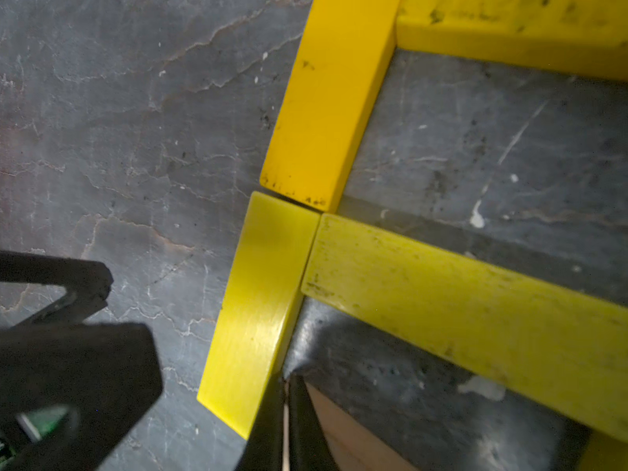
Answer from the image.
Between the surface at x=194, y=72 and the surface at x=304, y=108, the one that comes first in depth is the surface at x=304, y=108.
Measured in 3D, the distance from the surface at x=304, y=108 to the surface at x=168, y=206 is 3.4 inches.
Given the surface at x=168, y=206 and the surface at x=468, y=168, the farther one from the lens is the surface at x=168, y=206.
The camera is separated from the surface at x=477, y=450 by 3.6 inches.
From the look of it, the surface at x=495, y=106 is 3.4 inches from the camera.
The surface at x=302, y=221 is at a depth of 3.6 inches.
The surface at x=302, y=221 lies at a distance from the surface at x=477, y=450 of about 3.5 inches.
